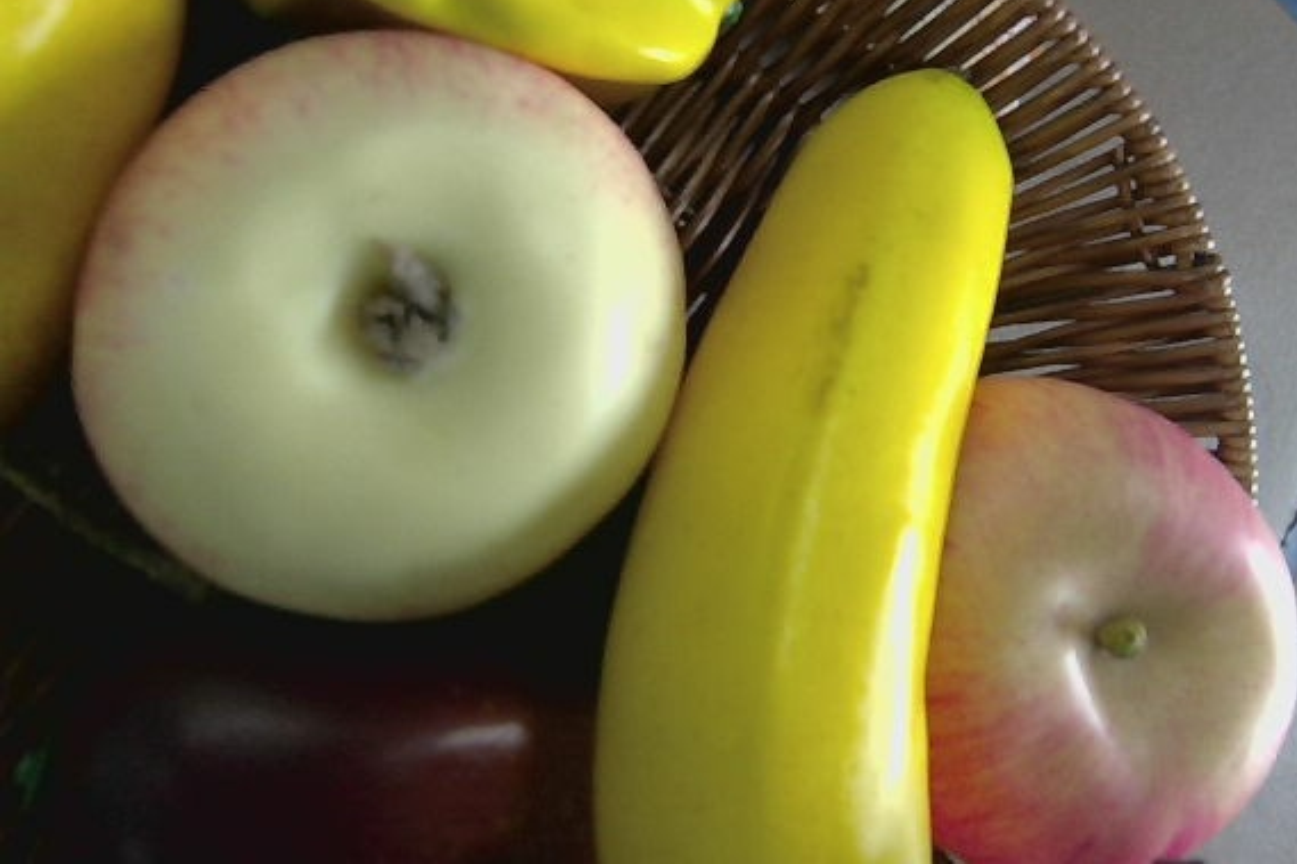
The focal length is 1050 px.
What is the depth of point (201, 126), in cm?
11.9
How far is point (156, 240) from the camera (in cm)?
11.4
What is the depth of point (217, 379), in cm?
11.4
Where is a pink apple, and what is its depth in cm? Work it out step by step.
Position in the image: (381, 299)
Opposite edges: (91, 250), (671, 402)
Span in pixels = sqrt((671 - 91)**2 + (402 - 250)**2) = 600 px
Actual span ~ 7.0 cm
Distance from the camera = focal length * actual span / span in pixels = 1050 * 7.0 / 600 = 12.2 cm
